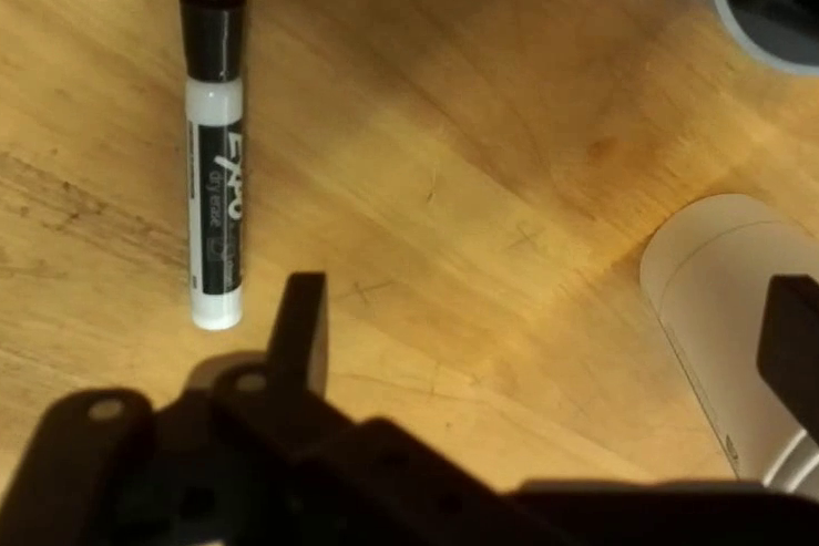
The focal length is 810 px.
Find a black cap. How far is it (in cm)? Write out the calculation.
Position in the image: (211, 4)
Edge pixels: (183, 28), (243, 28)
Size in the image = 243 − 183 = 60 px
Physical size ≈ 1.6 cm
Depth = focal length × physical size / size in the image = 810 × 1.6 / 60 = 21.6 cm
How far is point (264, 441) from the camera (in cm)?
10.2
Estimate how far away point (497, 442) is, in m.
0.370
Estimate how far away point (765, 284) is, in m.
0.268
